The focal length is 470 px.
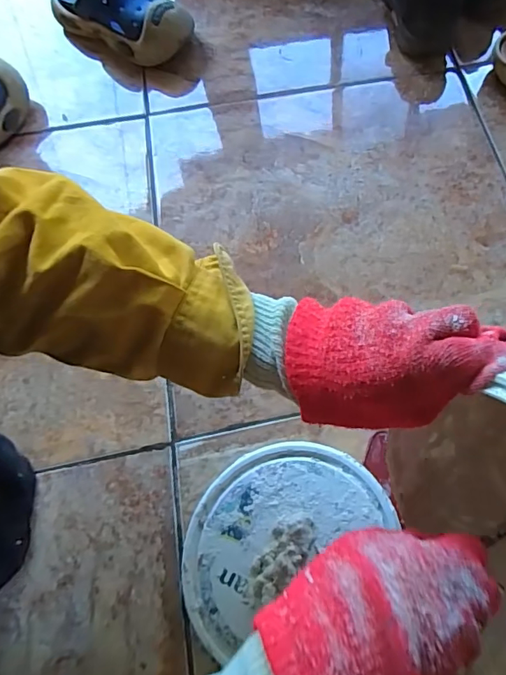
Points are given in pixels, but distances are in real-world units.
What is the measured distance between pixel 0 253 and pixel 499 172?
0.49 metres

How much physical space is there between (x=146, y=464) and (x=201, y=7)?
0.61m

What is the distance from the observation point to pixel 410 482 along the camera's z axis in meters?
0.33

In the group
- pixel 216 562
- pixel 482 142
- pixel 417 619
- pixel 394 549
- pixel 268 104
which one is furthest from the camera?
pixel 268 104

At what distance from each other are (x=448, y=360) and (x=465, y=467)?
0.575 ft

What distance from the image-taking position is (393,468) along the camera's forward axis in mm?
328

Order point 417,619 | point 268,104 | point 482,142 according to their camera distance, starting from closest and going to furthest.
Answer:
point 417,619 → point 482,142 → point 268,104

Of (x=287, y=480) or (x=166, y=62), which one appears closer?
(x=287, y=480)

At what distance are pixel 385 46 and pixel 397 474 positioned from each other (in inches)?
22.22

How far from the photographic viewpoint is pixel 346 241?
50.1cm

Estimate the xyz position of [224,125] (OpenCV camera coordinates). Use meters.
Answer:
(-0.029, -0.261, 0.581)

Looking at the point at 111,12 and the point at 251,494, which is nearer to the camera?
the point at 251,494

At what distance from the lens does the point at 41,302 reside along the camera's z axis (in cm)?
28.7

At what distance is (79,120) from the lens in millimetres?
616

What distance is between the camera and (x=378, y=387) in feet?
0.80

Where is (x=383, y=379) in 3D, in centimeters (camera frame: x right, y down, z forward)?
(7.0, 2.1, 24.0)

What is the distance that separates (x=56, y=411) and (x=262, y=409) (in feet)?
0.63

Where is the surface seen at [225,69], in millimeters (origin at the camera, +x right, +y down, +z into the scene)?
(-30, -350, 616)

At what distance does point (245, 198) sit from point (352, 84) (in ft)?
0.73

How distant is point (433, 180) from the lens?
510 mm

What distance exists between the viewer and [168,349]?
29.7 centimetres

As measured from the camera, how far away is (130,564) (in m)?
0.43

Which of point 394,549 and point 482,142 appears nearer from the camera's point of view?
point 394,549
